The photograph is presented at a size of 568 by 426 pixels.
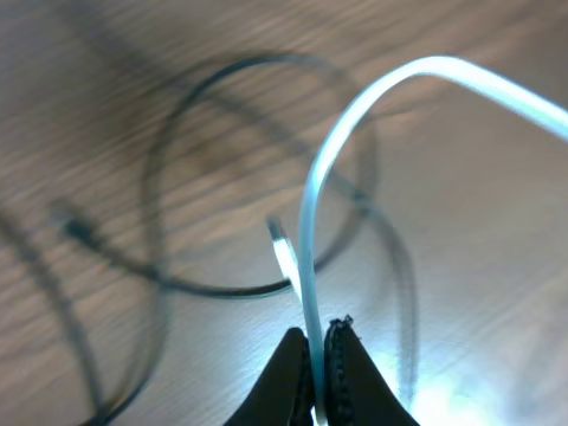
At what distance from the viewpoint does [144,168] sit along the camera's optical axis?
9.86 inches

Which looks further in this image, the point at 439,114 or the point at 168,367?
the point at 439,114

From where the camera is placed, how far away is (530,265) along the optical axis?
0.275m

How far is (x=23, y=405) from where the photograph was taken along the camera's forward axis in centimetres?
23.8

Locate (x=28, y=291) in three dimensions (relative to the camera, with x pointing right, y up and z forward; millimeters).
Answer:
(-151, -47, 241)

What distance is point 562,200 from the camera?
280 mm

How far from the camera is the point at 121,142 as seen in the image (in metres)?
0.250

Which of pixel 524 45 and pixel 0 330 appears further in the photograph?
pixel 524 45

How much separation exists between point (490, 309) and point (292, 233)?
0.158m

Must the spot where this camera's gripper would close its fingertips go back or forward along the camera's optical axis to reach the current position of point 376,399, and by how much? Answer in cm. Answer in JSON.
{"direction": "back", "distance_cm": 3.5}

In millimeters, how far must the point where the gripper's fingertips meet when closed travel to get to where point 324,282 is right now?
166

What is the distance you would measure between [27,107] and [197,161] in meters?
0.104

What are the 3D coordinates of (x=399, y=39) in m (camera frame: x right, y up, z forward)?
(0.084, 0.126, 0.272)

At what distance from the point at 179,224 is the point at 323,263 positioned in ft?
0.319

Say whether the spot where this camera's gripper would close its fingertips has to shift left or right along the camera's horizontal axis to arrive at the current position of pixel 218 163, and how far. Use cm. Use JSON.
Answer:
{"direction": "left", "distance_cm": 5.0}

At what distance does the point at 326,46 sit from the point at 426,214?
0.453 feet

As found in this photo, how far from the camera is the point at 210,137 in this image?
25.5 cm

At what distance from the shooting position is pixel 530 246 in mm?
275

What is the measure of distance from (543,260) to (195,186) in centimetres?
26.2

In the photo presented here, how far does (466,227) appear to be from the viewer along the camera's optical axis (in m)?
0.271

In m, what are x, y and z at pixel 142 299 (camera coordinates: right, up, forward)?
(-0.087, -0.054, 0.247)

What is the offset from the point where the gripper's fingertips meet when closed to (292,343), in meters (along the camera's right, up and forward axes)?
(-0.006, 0.006, -0.014)

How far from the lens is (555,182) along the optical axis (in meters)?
0.280

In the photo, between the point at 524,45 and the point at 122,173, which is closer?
the point at 122,173

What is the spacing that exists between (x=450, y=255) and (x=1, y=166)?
294mm
